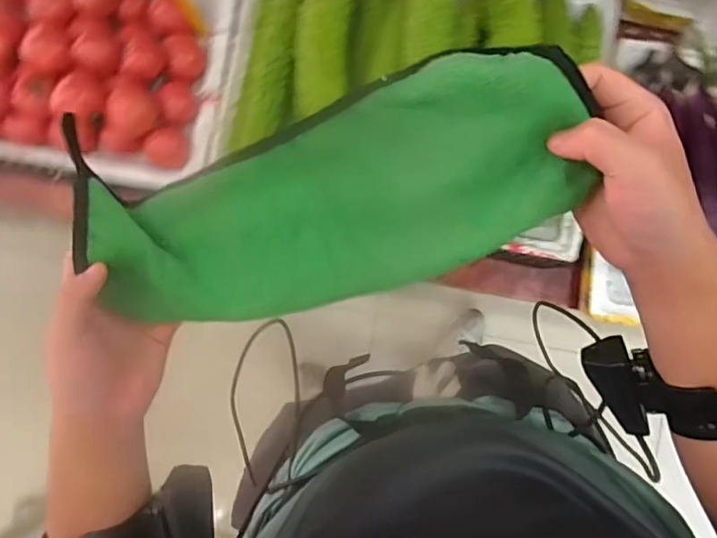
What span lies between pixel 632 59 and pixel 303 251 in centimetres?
73.0

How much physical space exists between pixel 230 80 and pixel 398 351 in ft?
2.939

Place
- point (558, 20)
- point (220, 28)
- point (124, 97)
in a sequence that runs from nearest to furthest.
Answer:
1. point (558, 20)
2. point (124, 97)
3. point (220, 28)

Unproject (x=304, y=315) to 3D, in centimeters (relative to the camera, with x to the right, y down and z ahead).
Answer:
(-15.0, 12.6, 148.9)

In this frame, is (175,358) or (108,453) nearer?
(108,453)

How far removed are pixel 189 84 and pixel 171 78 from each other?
0.096ft

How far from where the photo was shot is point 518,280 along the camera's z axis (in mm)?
920

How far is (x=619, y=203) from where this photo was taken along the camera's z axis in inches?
11.85

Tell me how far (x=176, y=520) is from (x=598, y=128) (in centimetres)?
36.7

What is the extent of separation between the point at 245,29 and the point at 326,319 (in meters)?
0.831

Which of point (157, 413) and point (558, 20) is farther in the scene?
point (157, 413)

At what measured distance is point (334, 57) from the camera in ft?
2.430

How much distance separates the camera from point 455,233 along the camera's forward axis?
1.124 ft

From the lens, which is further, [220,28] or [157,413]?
[157,413]

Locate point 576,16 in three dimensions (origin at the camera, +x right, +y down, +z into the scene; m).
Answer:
(0.305, -0.355, 0.755)

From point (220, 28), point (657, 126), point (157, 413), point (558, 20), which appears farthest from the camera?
point (157, 413)

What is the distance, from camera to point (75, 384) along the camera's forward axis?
35.1 centimetres

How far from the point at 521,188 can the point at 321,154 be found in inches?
5.26

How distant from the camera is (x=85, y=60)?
2.652ft

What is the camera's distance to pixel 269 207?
1.237 ft

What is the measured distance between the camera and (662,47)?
854 mm

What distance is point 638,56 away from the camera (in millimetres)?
847

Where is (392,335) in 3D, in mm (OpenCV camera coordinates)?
(93, 184, 1510)
